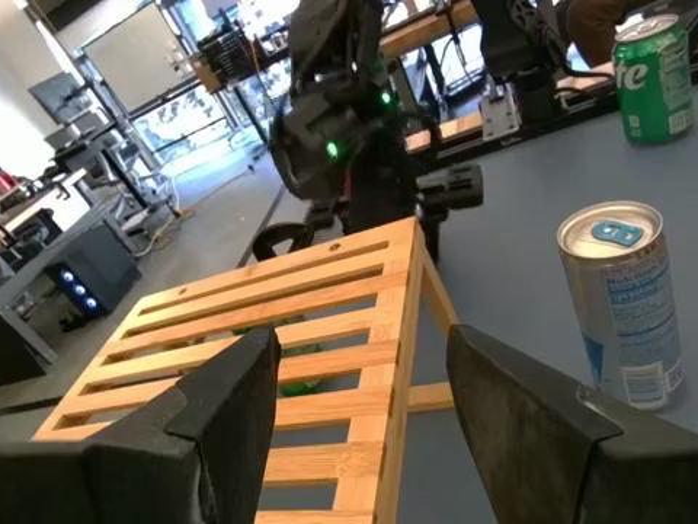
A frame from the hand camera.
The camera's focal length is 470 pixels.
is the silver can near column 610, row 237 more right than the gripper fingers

Yes.

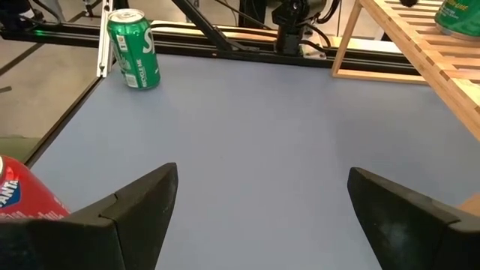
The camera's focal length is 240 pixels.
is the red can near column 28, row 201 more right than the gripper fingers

No.

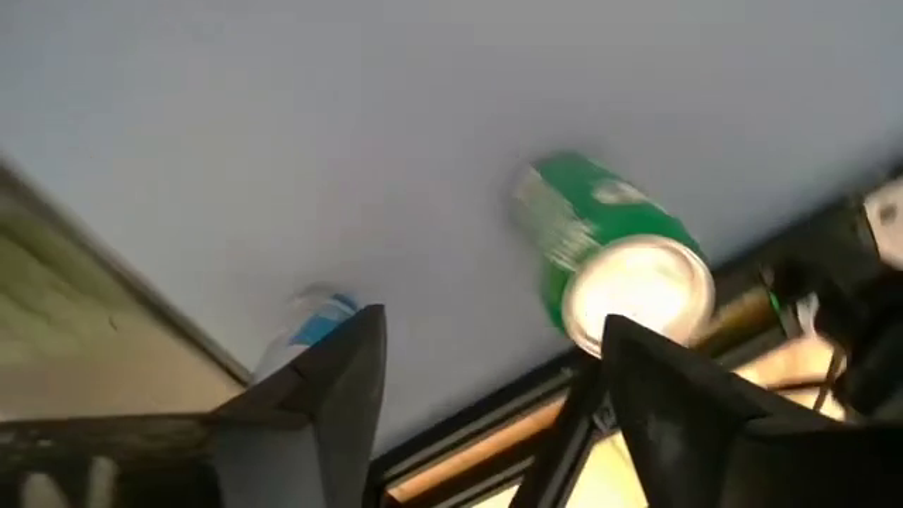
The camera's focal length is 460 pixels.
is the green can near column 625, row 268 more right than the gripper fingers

Yes.

